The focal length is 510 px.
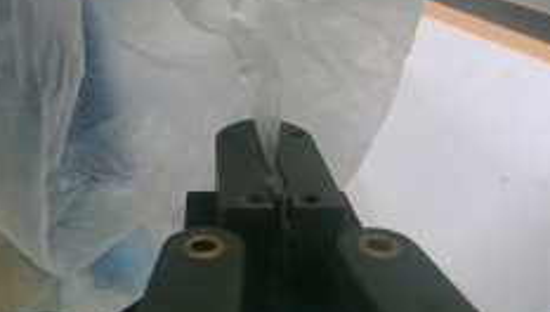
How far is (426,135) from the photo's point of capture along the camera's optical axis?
1.065 feet

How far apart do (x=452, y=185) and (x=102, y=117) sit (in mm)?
216

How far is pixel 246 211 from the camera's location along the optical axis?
3.20 inches

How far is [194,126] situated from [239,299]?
0.086 meters

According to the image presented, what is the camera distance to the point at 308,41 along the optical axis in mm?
137

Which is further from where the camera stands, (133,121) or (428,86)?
(428,86)

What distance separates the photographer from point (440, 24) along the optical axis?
425mm

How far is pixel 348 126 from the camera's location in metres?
0.150

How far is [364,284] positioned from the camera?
66 mm

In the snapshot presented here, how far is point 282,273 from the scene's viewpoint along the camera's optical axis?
0.275ft

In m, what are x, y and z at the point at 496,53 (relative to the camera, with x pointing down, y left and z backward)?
(-0.076, -0.162, -0.394)

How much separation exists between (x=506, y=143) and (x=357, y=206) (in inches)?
4.29

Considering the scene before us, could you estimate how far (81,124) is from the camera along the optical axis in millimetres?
136

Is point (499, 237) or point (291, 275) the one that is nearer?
point (291, 275)

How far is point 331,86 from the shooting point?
0.143 metres

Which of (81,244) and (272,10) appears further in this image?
(81,244)

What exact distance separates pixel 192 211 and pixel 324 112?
6.7 centimetres

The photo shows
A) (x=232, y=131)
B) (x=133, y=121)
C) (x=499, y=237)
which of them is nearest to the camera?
(x=232, y=131)

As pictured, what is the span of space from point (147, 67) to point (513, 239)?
0.216m

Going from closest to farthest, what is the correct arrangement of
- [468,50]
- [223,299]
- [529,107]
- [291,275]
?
1. [223,299]
2. [291,275]
3. [529,107]
4. [468,50]

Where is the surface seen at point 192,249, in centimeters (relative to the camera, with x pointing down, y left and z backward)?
(1.3, 1.2, -7.3)

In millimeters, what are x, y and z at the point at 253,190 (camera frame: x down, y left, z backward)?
(6, 4, -87)
